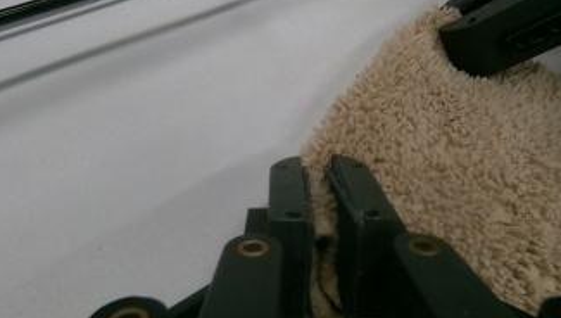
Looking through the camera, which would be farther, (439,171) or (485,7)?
(485,7)

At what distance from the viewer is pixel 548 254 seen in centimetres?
9.3

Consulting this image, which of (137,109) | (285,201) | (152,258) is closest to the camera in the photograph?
(285,201)

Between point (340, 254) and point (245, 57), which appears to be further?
point (245, 57)

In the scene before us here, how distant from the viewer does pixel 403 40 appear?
0.414ft

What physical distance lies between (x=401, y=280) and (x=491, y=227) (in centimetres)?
4.9

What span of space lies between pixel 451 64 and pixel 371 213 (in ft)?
0.280

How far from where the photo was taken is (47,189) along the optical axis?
104mm

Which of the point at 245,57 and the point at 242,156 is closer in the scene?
the point at 242,156

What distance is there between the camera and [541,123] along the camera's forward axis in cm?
12.2

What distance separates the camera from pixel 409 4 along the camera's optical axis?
6.89 inches

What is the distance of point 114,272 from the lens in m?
0.097

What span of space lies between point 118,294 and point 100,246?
14 mm

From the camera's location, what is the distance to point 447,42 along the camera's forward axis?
13.1cm

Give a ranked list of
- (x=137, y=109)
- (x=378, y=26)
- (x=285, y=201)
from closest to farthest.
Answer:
(x=285, y=201)
(x=137, y=109)
(x=378, y=26)

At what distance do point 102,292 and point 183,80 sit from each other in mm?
72

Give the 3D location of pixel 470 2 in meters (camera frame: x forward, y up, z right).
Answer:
(0.140, 0.058, 0.071)

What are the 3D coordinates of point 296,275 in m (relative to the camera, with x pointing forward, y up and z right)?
(0.072, -0.023, 0.003)

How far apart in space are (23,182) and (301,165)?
0.078 meters

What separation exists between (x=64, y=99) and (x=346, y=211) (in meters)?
0.097

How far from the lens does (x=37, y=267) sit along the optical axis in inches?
3.72

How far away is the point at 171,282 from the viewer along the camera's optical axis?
98mm

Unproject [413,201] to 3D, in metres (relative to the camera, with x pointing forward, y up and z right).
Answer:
(0.098, -0.011, 0.035)
